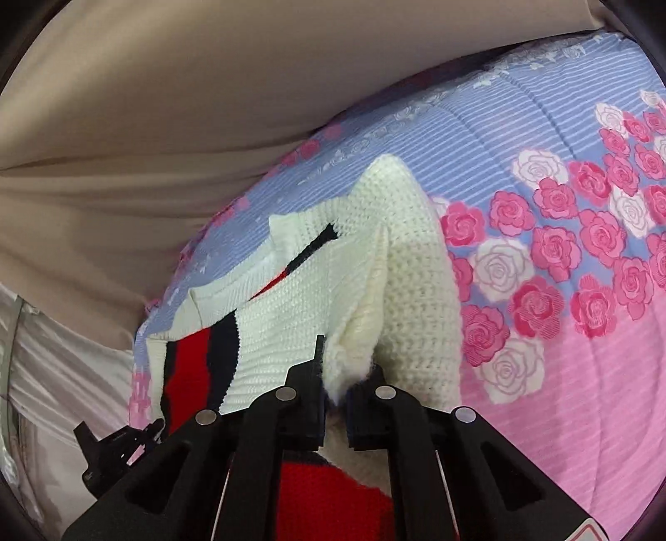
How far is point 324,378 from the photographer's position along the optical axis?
0.09 meters

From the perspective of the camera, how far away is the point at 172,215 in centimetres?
41.6

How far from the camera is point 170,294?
44.4 centimetres

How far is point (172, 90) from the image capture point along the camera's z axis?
0.17 meters

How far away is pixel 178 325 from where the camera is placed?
0.34 meters

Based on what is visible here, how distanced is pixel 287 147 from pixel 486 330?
1.157 feet

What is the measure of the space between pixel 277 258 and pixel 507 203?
19.2cm

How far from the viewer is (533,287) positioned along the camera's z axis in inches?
3.89

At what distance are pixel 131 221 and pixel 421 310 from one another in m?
0.54

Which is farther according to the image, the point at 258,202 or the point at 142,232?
the point at 142,232

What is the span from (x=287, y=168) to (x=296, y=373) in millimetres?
304

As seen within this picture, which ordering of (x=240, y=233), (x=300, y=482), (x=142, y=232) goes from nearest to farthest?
1. (x=300, y=482)
2. (x=240, y=233)
3. (x=142, y=232)

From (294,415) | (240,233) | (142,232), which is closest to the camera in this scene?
(294,415)

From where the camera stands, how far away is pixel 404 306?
0.375 ft

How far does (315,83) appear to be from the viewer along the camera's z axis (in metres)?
0.22

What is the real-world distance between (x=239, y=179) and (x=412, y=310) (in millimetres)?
374

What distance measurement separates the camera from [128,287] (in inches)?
20.23

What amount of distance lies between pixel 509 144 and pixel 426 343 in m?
0.14

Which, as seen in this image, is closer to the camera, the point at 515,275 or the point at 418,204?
the point at 515,275

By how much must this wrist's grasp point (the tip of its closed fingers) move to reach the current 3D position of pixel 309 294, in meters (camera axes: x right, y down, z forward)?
(-0.018, -0.027, 0.049)

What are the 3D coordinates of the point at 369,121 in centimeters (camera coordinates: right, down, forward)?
(3.9, -17.3, 23.9)

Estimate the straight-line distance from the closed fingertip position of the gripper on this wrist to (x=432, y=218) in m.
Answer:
0.09

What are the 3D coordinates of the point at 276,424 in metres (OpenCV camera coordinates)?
(-0.016, 0.040, 0.061)

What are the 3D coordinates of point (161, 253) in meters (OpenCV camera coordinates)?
(-0.390, -0.062, 0.486)

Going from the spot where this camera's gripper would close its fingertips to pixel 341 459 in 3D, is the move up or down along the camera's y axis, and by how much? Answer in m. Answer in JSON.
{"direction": "down", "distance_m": 0.036}

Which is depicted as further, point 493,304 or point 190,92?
point 190,92

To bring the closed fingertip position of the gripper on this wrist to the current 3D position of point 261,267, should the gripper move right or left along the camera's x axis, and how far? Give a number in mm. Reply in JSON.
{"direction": "left", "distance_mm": 72}
